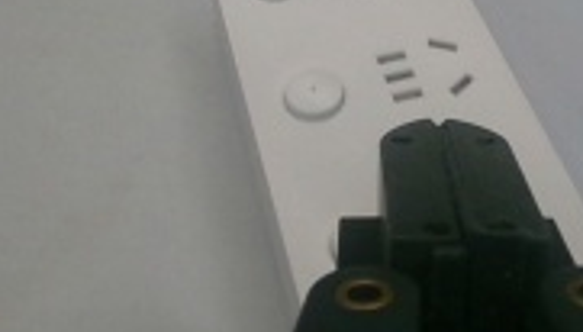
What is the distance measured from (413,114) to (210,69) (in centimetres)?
7.7

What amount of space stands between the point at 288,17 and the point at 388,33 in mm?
27

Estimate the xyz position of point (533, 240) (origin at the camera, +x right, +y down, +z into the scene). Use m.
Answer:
(0.026, 0.008, 0.072)

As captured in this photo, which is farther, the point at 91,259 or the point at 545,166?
the point at 91,259

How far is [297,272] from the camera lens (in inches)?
5.71

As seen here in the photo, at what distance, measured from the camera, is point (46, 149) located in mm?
205

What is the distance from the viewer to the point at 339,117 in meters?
0.167

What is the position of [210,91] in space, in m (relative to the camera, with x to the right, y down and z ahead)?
(-0.024, -0.023, 0.214)

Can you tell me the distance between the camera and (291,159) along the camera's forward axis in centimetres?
16.2

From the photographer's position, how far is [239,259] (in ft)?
0.604

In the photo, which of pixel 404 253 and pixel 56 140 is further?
pixel 56 140

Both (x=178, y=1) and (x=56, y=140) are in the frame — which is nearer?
(x=56, y=140)

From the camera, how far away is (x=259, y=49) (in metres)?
0.181

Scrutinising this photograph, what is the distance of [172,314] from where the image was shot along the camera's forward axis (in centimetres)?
17.7

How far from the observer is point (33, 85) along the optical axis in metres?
0.218

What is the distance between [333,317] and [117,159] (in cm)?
14.5

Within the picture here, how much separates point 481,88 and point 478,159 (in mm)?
85

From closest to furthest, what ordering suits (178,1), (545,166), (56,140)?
1. (545,166)
2. (56,140)
3. (178,1)

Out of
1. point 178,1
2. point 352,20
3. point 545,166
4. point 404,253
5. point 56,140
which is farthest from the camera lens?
point 178,1

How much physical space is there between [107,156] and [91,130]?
11 millimetres

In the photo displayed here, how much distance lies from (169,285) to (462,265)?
12.0 cm

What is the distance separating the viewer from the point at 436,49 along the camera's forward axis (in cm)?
17.7

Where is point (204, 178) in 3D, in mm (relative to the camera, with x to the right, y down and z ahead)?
(-23, 3, 197)
